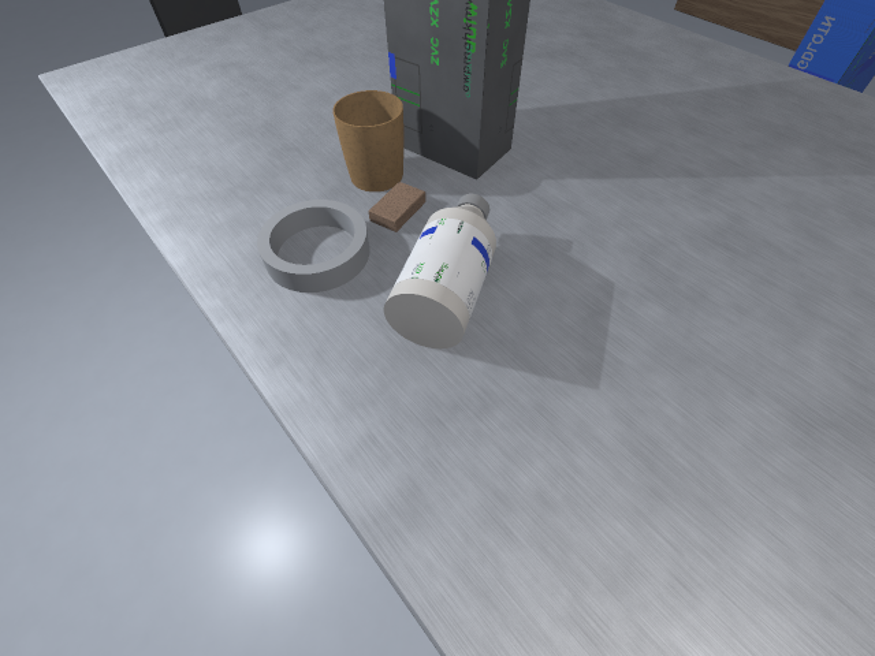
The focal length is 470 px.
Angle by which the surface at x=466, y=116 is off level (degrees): 90°
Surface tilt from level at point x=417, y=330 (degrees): 90°
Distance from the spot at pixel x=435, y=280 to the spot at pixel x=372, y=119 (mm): 252mm
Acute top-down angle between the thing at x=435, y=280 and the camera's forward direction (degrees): 19°
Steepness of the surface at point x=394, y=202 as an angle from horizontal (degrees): 0°
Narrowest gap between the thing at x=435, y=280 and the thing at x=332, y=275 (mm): 50mm
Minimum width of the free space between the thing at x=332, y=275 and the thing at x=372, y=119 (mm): 48mm
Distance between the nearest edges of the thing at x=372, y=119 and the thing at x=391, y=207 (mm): 10mm
